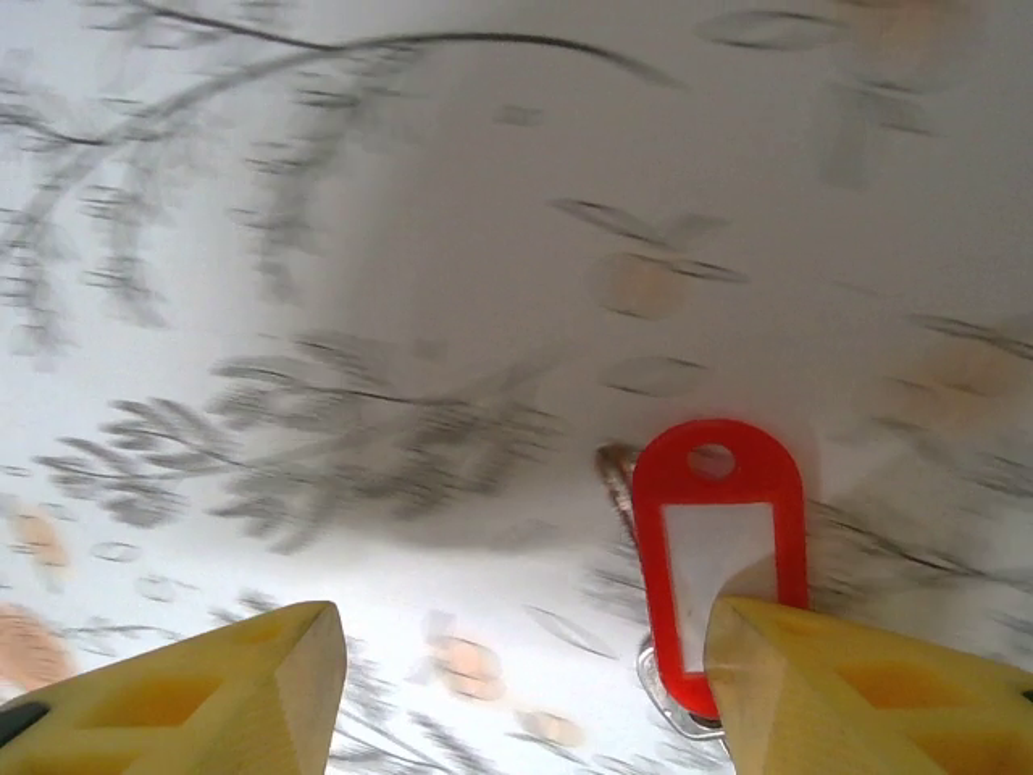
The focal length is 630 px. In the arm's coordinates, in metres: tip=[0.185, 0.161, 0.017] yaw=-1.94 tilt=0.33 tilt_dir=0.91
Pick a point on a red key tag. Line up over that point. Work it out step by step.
Red key tag: pixel (715, 485)
Where the gripper would land: (546, 588)
Error right in the picture ≈ 0.024 m
Error up in the picture ≈ 0.023 m
Picture right, in the arm's axes = (cos(yaw), sin(yaw)) = (cos(-1.94), sin(-1.94)) = (-0.361, -0.933)
Picture up, in the arm's axes = (-sin(yaw), cos(yaw)) = (0.933, -0.361)
Move = error right × picture right + error up × picture up = 0.024 × (-0.361, -0.933) + 0.023 × (0.933, -0.361) = (0.013, -0.031) m
New position = tip + move = (0.185, 0.161) + (0.013, -0.031) = (0.198, 0.130) m
Distance to move = √(0.013² + (-0.031)²) = 0.034 m
Lined up before moving (within 0.02 m)? 0.034 ≥ 0.02, so no
